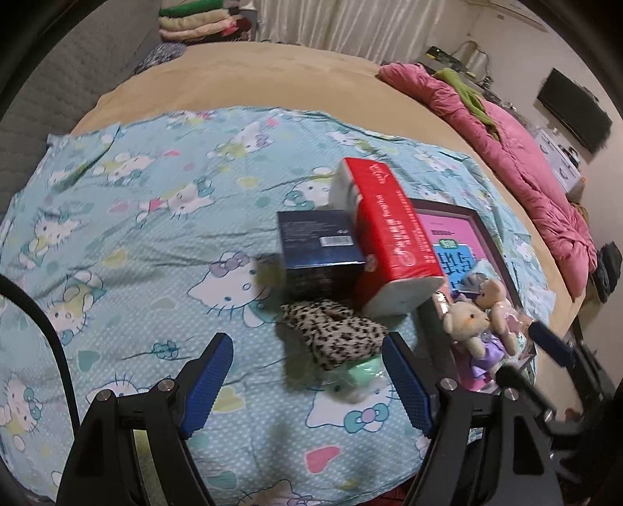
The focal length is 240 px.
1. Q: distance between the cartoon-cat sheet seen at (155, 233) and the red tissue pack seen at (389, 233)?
0.266m
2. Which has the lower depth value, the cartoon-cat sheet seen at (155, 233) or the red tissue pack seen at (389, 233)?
the red tissue pack
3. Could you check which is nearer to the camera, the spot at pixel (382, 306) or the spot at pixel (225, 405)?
the spot at pixel (225, 405)
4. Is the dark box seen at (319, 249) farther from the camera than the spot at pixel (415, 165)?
no
